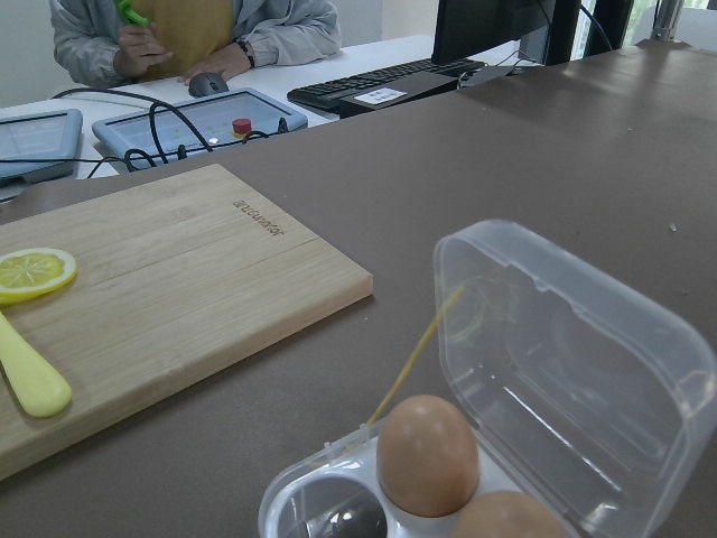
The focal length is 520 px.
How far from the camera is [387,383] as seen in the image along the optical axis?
0.998ft

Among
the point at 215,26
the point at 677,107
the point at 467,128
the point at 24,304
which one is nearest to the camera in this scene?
the point at 24,304

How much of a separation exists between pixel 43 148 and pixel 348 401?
71.5 cm

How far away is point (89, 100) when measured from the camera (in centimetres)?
103.5

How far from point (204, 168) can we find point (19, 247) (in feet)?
0.574

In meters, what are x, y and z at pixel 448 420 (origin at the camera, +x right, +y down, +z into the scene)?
(0.036, 0.059, 0.208)

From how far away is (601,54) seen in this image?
0.948 meters

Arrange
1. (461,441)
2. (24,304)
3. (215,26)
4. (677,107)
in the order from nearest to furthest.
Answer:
(461,441) < (24,304) < (677,107) < (215,26)

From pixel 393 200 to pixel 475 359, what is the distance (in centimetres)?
26.8

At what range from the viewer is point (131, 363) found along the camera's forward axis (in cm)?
29.3

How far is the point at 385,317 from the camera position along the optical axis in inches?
13.84

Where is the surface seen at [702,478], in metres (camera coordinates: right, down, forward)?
(0.169, 0.101, 0.255)

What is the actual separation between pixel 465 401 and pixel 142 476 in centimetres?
16.8

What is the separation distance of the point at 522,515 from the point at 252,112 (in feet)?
2.749

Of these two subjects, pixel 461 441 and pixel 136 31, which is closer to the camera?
pixel 461 441

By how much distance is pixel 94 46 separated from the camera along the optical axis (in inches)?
43.11

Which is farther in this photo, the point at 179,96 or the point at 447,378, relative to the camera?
the point at 179,96

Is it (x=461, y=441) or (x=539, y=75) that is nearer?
(x=461, y=441)

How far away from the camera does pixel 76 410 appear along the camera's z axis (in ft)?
0.870

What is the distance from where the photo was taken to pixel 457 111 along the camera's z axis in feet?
2.263

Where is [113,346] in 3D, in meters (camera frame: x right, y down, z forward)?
(-0.143, 0.044, 0.303)

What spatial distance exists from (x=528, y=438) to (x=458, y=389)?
4.5 centimetres

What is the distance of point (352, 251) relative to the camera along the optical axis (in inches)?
16.40
